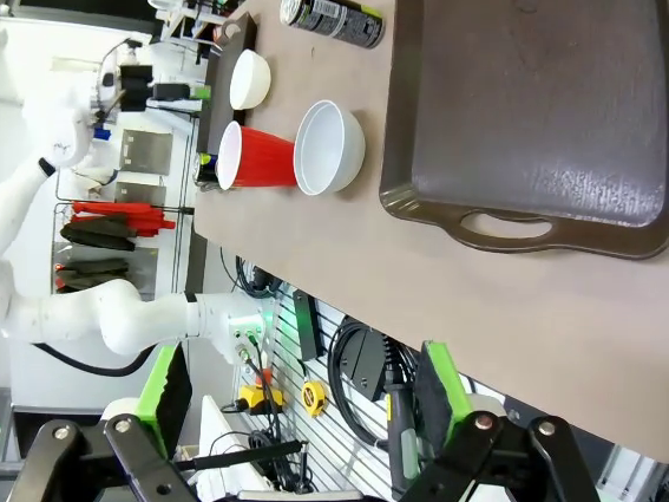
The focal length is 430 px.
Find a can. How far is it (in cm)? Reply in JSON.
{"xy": [313, 10], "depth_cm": 41.8}
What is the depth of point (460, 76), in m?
0.354
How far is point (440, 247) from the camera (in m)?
0.377
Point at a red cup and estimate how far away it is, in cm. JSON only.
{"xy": [256, 157], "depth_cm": 56.8}
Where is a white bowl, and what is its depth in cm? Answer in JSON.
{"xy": [323, 154], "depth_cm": 54.2}
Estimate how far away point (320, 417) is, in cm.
79.3
